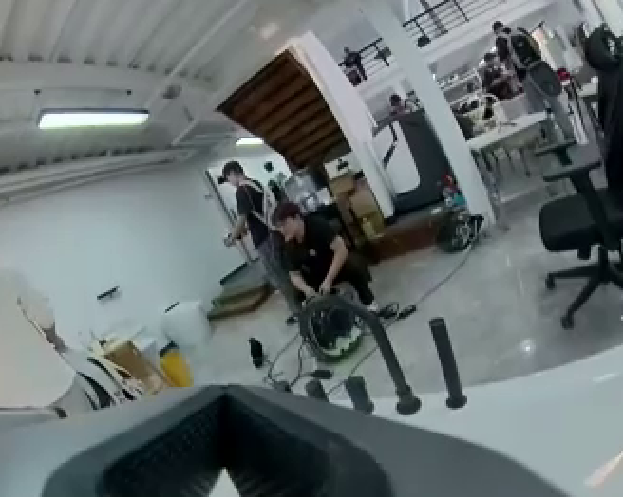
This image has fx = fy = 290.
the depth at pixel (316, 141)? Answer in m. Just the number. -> 3.90
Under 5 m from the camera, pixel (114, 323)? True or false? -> True
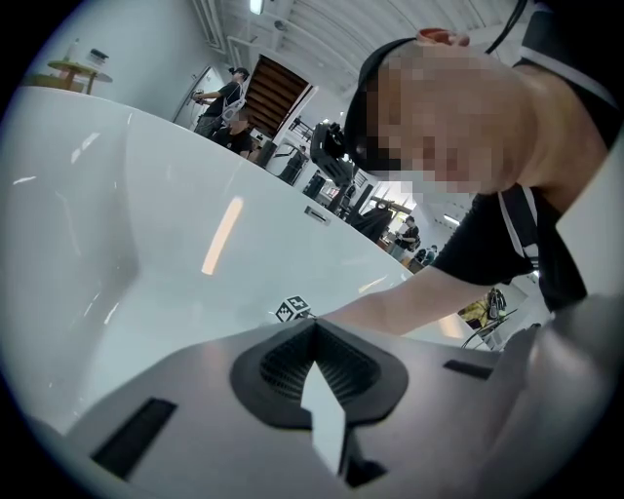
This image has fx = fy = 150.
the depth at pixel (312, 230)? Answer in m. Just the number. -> 0.49
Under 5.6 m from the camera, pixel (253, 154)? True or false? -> True
